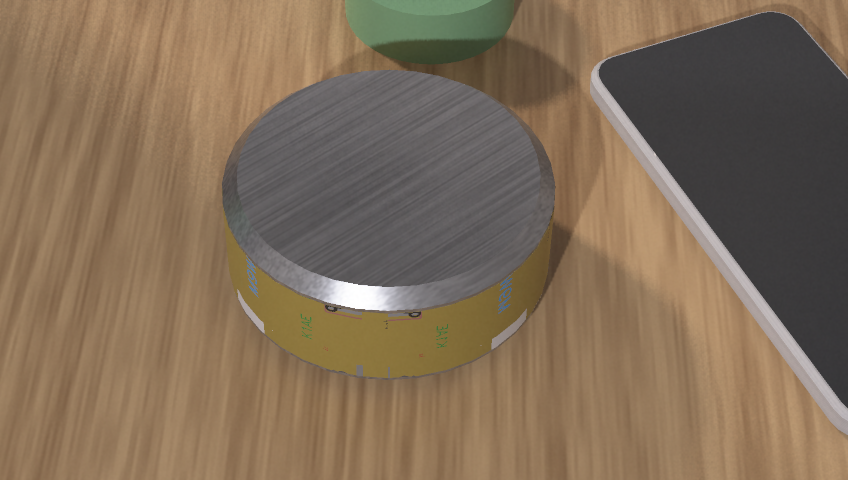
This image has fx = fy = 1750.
Question: So is the can at (388, 223) further from the camera than 24 cm, would you say? Write 1 for yes and 0 for no.
Answer: 1

Question: Give the depth of the surface at (386, 289) relative to the camera. Answer in cm.
Answer: 41.8 cm.

Question: Which would the camera see as farther away: the surface at (114, 154) or the surface at (458, 331)?
Answer: The surface at (114, 154).

